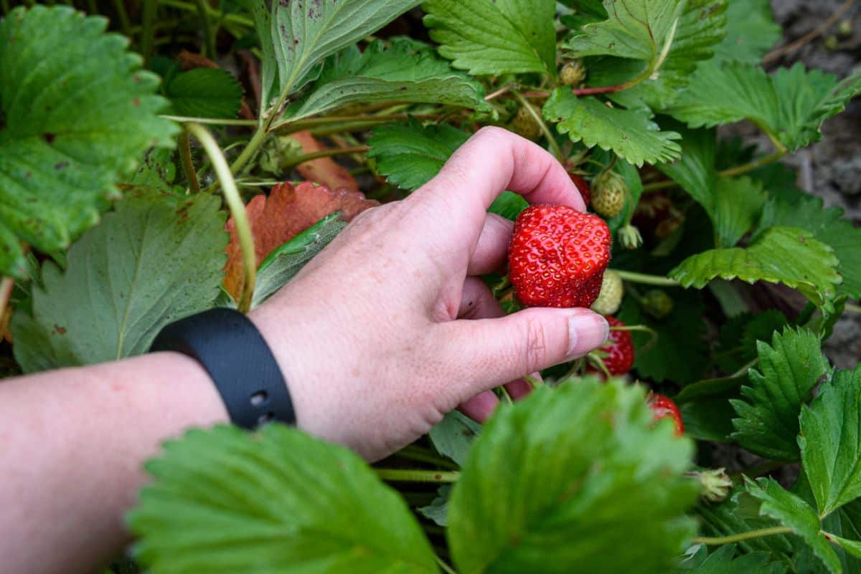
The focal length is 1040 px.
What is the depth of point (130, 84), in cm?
35.2
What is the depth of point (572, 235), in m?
0.427
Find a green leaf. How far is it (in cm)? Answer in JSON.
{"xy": [125, 283], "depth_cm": 40.1}
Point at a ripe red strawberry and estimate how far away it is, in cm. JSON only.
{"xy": [558, 256], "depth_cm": 42.3}
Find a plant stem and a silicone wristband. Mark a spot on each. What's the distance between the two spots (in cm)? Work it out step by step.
Plant stem: pixel (233, 210), depth ≈ 35.8 cm
Silicone wristband: pixel (232, 365), depth ≈ 35.7 cm
Offset across the image ≈ 5.3 cm
Depth offset = 35.8 − 35.7 = 0.1 cm
Distance = √(offset across the image² + depth offset²) = √(5.3² + 0.1²) = 5.3 cm
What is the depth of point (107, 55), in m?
0.354
